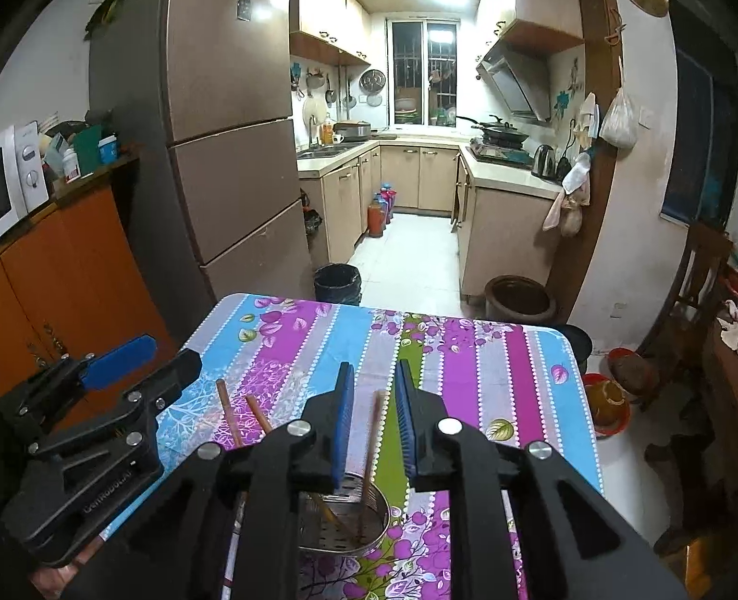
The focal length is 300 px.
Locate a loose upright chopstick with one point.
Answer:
[373,430]

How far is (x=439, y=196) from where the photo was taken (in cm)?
282.3

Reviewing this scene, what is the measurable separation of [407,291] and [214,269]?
1.369m

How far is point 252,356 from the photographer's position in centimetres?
50.9

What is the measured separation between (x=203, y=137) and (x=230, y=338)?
1.773ft

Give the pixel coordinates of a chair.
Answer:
(700, 281)

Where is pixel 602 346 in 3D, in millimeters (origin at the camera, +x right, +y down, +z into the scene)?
(1393, 280, 1341)

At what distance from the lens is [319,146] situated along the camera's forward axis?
7.719 ft

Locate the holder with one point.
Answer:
(350, 519)

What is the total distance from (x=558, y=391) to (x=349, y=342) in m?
0.390

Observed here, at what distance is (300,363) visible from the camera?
0.498 m

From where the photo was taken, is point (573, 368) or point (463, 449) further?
point (573, 368)

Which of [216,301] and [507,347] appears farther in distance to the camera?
[216,301]

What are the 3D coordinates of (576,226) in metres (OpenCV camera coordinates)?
(0.938, -0.334, 1.068)

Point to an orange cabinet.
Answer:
[61, 272]

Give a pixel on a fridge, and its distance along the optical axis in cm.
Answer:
(229, 152), 71.6 cm

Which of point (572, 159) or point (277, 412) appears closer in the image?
point (277, 412)

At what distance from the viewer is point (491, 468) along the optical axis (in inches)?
2.38

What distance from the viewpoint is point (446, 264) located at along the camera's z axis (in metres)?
2.212

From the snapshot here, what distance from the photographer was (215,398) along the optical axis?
43.4 centimetres

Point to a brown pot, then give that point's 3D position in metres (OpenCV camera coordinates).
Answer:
(519, 298), at (0.830, -0.010, 1.480)

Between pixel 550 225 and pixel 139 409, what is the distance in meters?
1.531

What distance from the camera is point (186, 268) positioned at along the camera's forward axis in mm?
782
